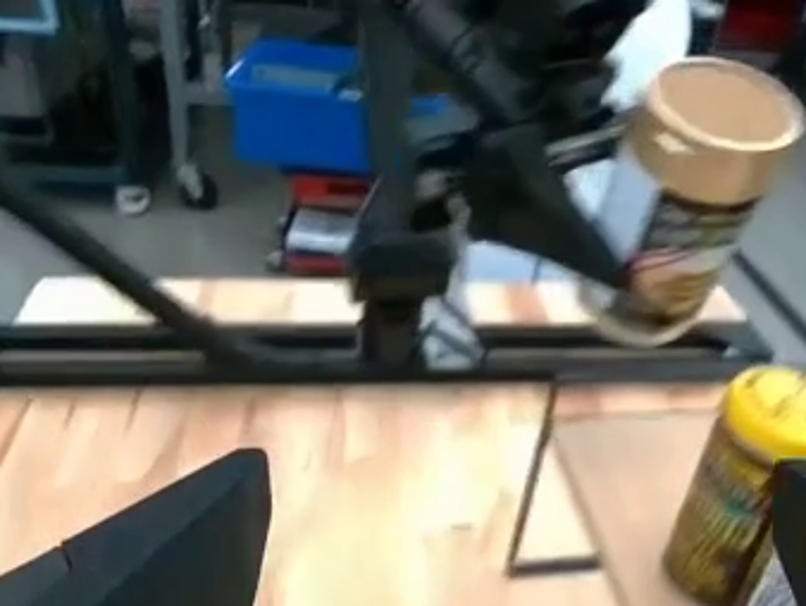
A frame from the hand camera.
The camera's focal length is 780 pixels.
what depth is the tan-lidded jar at (716, 170) at
Use cm. Answer in a sentence.
Answer:
The z-distance from the camera to the tan-lidded jar at (716, 170) is 27.7 cm.
what depth is the tan lid at (690, 120) at
Use cm. Answer in a sentence.
Answer:
The z-distance from the camera to the tan lid at (690, 120) is 30.1 cm.
Would you say the tan lid at (690, 120) is left or right of the gripper? Answer in a sentence.
Answer:
The side of the gripper that the tan lid at (690, 120) is on is the right.
If I wanted my jaws lined up with the tan-lidded jar at (716, 170), how far would I slide sideways? Use cm. Answer in a sentence.
Answer:
The horizontal offset in the image from the tool tip to the tan-lidded jar at (716, 170) is 8.4 cm right.
